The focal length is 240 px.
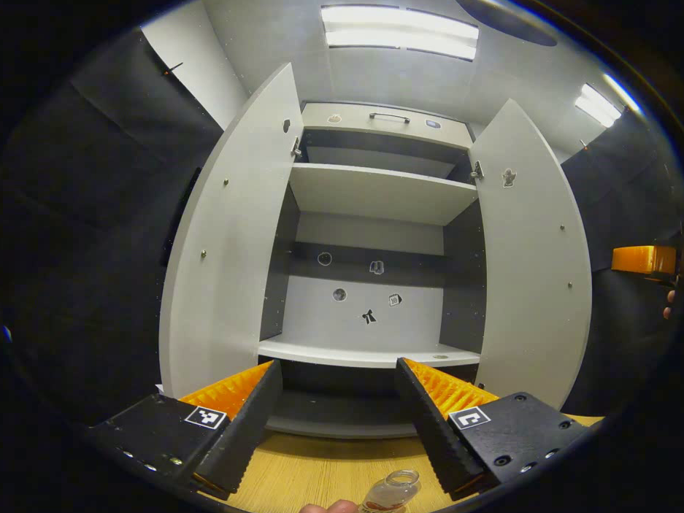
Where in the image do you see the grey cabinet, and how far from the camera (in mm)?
(378,190), 577 mm

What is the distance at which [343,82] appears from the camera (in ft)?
4.778

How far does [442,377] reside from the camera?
0.108m

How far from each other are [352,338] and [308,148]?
2.123 ft

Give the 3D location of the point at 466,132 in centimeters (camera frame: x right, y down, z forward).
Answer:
(38.9, -44.6, 56.6)

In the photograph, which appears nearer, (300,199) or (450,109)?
(300,199)

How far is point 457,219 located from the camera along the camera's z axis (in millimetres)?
644

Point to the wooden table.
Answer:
(312, 471)

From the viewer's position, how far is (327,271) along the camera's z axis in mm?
691

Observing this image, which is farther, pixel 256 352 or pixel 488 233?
pixel 488 233

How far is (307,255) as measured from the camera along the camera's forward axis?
0.701 metres

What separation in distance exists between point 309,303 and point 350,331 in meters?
0.151

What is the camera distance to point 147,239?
66.1cm

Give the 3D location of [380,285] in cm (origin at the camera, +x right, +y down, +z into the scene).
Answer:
(11.4, 9.8, 68.7)

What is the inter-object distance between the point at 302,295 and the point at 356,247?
23.0cm

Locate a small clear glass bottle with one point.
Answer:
(391, 494)

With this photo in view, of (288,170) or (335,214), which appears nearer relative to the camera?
(288,170)

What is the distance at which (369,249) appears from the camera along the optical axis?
71.3cm

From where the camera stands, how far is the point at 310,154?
660 millimetres

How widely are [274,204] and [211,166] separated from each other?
208mm
